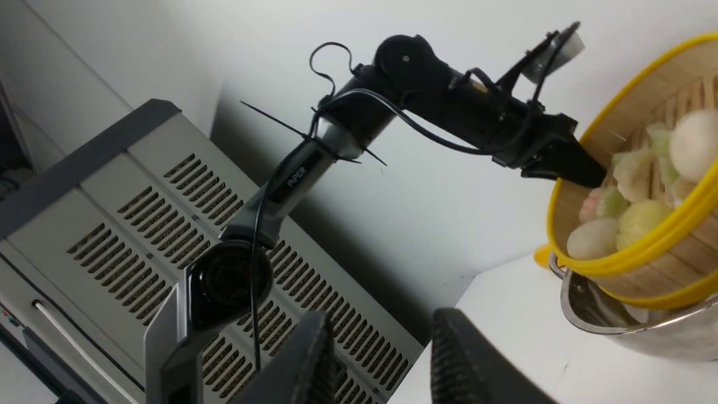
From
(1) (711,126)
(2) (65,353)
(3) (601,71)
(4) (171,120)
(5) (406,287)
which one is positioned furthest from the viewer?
(5) (406,287)

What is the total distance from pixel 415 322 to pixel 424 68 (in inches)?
36.82

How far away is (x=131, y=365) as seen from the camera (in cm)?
84.7

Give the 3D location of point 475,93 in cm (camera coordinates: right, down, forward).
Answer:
(10.8, -10.1, 50.7)

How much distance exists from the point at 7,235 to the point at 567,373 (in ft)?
2.667

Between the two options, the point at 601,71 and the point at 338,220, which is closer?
the point at 601,71

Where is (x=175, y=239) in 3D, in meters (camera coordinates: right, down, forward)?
(-0.320, 0.066, 0.956)

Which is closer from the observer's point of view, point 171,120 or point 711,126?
point 711,126

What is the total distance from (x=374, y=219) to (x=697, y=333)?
0.752m

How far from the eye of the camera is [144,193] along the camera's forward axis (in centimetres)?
96.2

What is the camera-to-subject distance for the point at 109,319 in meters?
0.869

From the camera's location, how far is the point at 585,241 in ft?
1.598

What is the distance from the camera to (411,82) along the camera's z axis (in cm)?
50.3

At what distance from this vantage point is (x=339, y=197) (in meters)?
1.143

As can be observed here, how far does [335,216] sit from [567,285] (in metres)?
0.691

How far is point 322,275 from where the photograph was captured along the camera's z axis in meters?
1.102

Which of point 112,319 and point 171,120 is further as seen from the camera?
point 171,120

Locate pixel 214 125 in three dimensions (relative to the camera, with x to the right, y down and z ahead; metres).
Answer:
(-0.334, -0.177, 1.273)

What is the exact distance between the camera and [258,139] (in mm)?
1192

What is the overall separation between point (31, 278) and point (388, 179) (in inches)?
23.51

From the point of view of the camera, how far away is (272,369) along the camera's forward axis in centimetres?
8.9

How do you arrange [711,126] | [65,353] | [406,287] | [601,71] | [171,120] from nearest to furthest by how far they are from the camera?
1. [711,126]
2. [601,71]
3. [65,353]
4. [171,120]
5. [406,287]

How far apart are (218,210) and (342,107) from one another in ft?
1.893
